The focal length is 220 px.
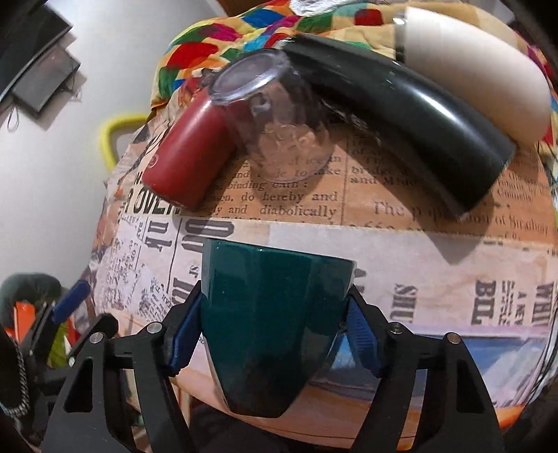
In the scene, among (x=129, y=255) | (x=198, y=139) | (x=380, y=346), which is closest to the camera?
(x=380, y=346)

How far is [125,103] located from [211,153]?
142.4 cm

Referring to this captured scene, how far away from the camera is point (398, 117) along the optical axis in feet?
0.293

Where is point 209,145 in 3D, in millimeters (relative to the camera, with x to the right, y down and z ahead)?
(-55, -65, 157)

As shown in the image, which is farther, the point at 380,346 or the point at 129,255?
the point at 129,255

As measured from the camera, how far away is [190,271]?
0.175 m

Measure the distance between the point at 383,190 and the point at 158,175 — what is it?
16.4 cm

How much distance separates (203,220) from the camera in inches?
7.37

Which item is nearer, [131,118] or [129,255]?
[129,255]

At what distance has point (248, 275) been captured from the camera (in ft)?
0.235

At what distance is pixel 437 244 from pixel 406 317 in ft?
0.158

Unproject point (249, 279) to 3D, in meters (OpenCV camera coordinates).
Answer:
(-0.010, 0.018, 0.072)

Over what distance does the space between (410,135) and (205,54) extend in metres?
0.653

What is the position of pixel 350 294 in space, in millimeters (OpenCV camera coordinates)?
(35, 33, 98)

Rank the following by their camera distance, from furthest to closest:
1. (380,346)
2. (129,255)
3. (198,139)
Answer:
(129,255), (198,139), (380,346)

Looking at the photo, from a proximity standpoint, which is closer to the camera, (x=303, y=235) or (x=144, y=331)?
(x=144, y=331)

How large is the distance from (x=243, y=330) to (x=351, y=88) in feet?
0.455

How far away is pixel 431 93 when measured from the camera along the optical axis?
0.073 metres

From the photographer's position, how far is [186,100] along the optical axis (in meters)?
0.418

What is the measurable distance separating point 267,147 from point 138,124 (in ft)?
4.715

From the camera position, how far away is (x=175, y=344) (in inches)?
2.53

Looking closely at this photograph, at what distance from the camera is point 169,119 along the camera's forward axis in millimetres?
513

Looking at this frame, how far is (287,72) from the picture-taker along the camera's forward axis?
0.315 ft
